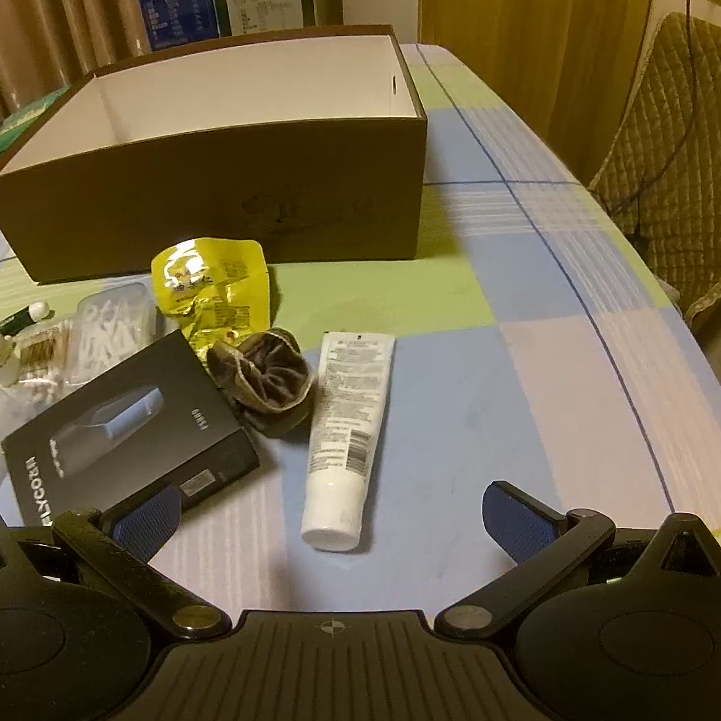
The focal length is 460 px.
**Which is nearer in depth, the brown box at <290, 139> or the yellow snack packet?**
the brown box

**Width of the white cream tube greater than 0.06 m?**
no

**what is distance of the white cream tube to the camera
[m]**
0.280 m

